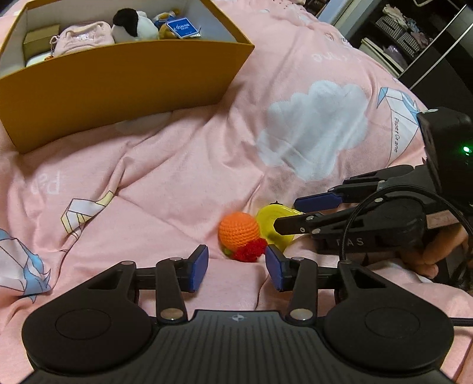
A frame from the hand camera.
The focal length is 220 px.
The orange crocheted ball seen at x=239, y=228 measures 1.6 inches across.
In this photo, of the red tuft seen at x=247, y=253 and the pink bedspread seen at x=311, y=115, the more distant one is the pink bedspread.
